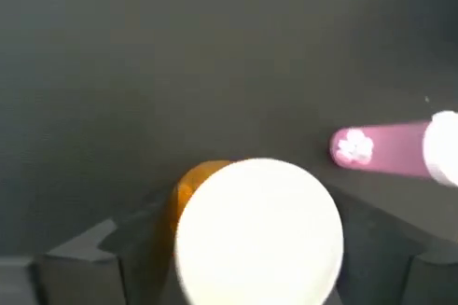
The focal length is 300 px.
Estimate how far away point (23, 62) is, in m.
0.121
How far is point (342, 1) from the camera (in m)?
0.171
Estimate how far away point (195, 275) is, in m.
0.069
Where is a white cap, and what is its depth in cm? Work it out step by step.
Position in the image: (455, 136)
Edges: (456, 113), (456, 186)
Size in pixels = 186 - 113 = 73 px
True size: about 2.7 cm
Distance from the camera = focal length * true size / size in pixels = 300 * 2.7 / 73 = 11.1 cm
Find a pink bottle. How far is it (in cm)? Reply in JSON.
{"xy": [437, 149], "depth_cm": 10.9}
